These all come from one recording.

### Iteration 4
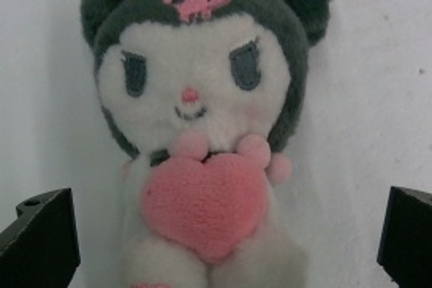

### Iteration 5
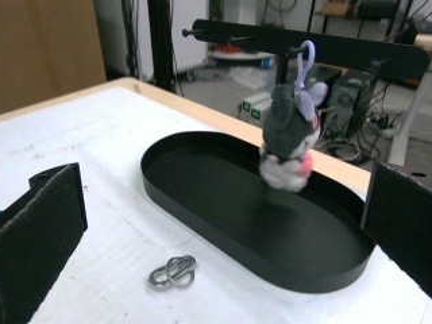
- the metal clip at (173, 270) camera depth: 28.4 cm
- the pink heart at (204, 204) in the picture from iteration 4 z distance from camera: 7.5 cm
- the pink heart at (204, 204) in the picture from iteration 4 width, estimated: 2.6 cm
